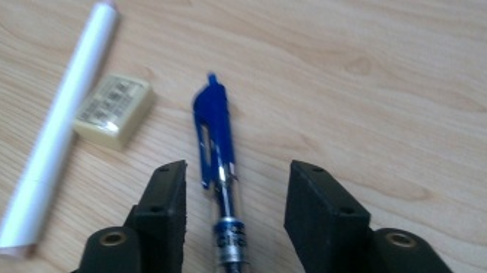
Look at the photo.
### what's the real distance the blue pen at (224, 211) to the small pale eraser at (114, 111)
In cm, please. No need to be exact.
Roughly 6 centimeters.

### With the gripper opened to 4 centimeters, will the small pale eraser fit between the fingers? (Y/N)
Y.

